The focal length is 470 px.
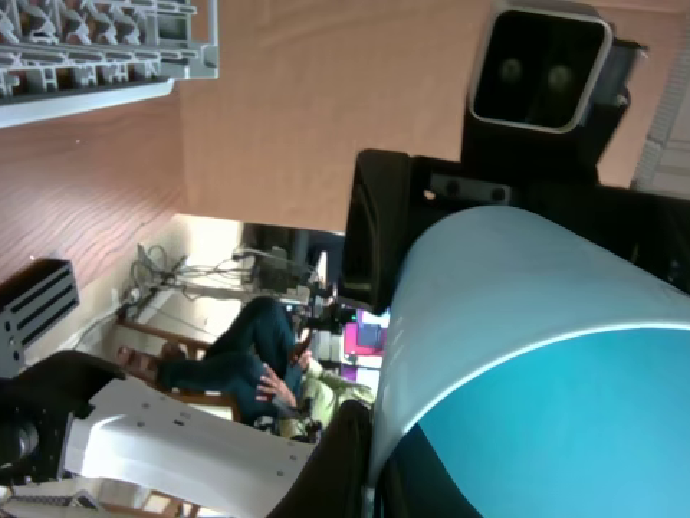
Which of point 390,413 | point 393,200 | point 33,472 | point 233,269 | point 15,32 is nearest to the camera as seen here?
point 390,413

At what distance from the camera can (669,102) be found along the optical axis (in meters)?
2.702

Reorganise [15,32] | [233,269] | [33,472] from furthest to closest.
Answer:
[233,269]
[15,32]
[33,472]

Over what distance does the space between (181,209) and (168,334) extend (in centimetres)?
165.8

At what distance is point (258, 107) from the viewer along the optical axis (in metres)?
0.796

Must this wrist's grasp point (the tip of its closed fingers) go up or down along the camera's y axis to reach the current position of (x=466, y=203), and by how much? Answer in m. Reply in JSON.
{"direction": "up", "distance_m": 0.058}

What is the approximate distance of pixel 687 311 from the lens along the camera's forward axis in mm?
64

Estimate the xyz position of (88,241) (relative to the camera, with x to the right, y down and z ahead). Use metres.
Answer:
(-0.330, -0.023, 0.614)

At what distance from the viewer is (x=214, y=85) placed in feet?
2.583

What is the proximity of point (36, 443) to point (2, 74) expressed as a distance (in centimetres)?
32.1

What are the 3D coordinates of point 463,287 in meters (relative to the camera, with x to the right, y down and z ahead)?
(0.022, 0.005, 0.084)

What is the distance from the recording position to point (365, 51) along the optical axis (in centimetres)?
73.0

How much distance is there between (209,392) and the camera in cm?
188.9

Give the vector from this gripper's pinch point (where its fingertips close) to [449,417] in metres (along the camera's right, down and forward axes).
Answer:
(0.024, 0.008, 0.026)

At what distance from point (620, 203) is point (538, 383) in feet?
0.318

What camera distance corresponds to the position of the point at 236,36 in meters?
0.746

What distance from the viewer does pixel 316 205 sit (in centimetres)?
86.3

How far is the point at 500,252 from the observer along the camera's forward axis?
0.093 meters

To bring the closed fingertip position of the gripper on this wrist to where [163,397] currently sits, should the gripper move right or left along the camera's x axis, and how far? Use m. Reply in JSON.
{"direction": "left", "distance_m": 0.148}

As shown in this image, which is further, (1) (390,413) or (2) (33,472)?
(2) (33,472)

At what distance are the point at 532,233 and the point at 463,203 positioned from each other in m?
0.101

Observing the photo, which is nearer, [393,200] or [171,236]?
[393,200]

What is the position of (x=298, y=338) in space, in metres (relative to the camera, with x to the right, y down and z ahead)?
(-0.234, 0.403, 2.379)

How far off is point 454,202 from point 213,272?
3060 mm

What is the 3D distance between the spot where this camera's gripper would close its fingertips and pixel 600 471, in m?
0.059

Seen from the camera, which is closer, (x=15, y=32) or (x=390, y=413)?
(x=390, y=413)

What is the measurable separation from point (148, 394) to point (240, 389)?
5.273 feet
